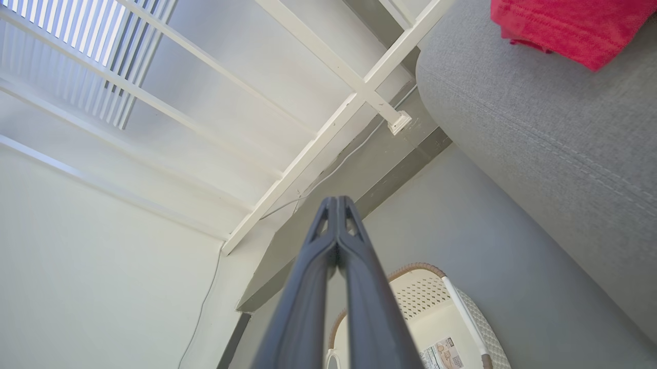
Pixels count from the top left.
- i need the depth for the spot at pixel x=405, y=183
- 74.6 cm
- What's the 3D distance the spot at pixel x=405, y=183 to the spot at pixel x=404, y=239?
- 17.5 cm
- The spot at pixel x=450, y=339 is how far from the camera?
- 45.5 cm
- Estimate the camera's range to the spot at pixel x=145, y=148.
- 89.3 cm
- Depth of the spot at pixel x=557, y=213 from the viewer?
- 20.7 cm
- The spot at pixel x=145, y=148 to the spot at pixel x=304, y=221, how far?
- 64.0 cm
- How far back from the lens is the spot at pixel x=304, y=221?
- 99.3 cm
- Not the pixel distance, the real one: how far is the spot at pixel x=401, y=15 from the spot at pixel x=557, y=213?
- 61.0 cm
